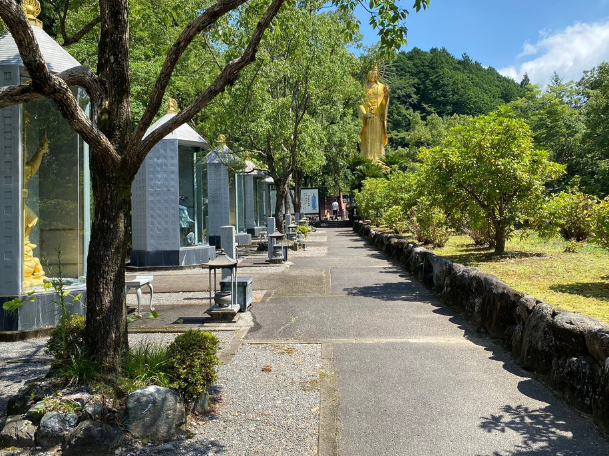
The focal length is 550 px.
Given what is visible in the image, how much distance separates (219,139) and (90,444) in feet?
51.0

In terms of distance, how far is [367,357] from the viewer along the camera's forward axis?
623cm

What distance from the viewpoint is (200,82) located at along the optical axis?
18087mm

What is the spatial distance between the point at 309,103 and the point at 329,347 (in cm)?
1732

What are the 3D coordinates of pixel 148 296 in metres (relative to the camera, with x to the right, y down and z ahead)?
(-3.13, 1.37, 10.99)

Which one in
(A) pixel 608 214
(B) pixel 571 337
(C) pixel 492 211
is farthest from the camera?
(C) pixel 492 211

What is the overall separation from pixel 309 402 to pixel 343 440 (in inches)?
30.5

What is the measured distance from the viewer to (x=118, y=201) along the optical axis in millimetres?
4553

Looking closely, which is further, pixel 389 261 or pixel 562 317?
pixel 389 261

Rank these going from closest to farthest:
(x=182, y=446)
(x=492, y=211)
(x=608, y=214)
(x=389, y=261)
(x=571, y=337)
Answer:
1. (x=182, y=446)
2. (x=571, y=337)
3. (x=608, y=214)
4. (x=492, y=211)
5. (x=389, y=261)

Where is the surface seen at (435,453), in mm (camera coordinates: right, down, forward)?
(902, 1553, 3862)

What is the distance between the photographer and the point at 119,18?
4626 millimetres

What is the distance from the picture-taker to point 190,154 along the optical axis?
16231 mm

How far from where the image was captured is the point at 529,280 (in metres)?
8.69

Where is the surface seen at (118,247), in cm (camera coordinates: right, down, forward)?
(-156, 16, 457)

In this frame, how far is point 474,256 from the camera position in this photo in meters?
12.3

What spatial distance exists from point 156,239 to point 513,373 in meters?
11.6

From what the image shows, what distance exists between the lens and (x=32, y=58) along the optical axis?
3.83m

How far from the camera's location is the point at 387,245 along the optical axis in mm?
18030

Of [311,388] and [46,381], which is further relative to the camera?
[311,388]

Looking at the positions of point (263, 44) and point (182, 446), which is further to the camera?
point (263, 44)

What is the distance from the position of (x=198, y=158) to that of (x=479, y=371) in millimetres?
12621

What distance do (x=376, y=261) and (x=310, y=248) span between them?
6.13 m
